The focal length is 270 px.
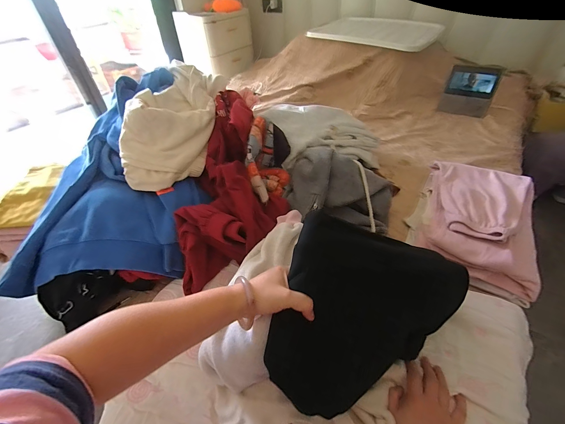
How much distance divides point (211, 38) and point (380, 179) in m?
1.438

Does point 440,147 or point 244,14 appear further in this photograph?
point 244,14

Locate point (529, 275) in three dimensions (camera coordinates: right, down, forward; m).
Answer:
(0.477, 0.123, 0.519)

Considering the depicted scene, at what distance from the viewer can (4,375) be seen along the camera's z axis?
224 millimetres

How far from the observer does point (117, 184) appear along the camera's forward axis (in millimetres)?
560

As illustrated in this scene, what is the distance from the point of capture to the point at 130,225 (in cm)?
53.1

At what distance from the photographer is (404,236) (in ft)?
2.151

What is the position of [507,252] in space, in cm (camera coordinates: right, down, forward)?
(42.6, 7.7, 50.8)

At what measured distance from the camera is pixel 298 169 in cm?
67.3

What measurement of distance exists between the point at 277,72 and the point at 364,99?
0.502 meters

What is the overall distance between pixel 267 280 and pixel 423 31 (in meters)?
1.449

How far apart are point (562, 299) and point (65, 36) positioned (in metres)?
2.413

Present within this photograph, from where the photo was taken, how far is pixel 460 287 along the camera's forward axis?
1.425ft

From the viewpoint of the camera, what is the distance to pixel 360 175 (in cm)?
65.3

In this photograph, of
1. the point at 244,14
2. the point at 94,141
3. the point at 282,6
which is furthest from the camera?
the point at 282,6

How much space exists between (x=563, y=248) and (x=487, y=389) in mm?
1120

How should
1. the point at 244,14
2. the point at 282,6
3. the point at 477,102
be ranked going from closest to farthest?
the point at 477,102, the point at 244,14, the point at 282,6

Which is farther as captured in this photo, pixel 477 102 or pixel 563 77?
pixel 563 77

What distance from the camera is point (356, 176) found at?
65.1 cm

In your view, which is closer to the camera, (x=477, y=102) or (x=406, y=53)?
(x=477, y=102)

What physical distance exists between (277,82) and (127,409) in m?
1.374

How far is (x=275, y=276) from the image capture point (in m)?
0.381

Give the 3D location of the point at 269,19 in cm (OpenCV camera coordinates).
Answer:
(-8.9, -133.1, 184.0)
